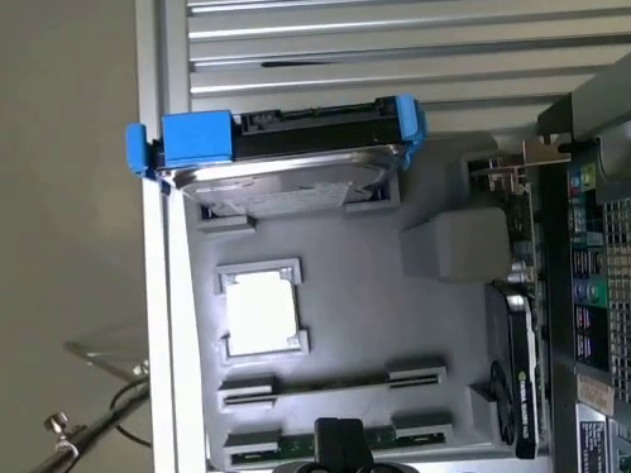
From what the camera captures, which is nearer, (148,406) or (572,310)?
(572,310)

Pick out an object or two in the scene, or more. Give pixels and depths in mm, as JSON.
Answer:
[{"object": "ram", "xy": [277, 448], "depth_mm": 308}, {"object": "hard drive", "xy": [277, 161], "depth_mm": 191}, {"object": "square processor chip", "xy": [261, 314], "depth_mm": 319}]

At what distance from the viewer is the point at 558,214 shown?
331mm

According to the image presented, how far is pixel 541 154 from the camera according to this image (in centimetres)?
20.9

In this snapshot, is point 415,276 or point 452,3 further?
point 452,3

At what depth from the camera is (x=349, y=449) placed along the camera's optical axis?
0.125m

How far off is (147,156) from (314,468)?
126mm

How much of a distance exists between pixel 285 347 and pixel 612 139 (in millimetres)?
226

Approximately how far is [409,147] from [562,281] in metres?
0.190

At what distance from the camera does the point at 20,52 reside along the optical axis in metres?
1.214

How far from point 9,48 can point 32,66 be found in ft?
0.252

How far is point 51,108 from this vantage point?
1203 millimetres

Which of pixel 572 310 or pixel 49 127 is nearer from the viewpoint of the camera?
pixel 572 310

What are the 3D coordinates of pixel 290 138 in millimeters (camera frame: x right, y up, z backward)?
(-10, 37, -190)

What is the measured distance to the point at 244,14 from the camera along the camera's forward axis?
35.5cm

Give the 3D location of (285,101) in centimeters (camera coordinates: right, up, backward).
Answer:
(-2.1, 9.4, -35.1)

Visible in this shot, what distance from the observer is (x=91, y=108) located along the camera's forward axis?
1199mm

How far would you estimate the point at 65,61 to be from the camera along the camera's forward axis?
3.965ft
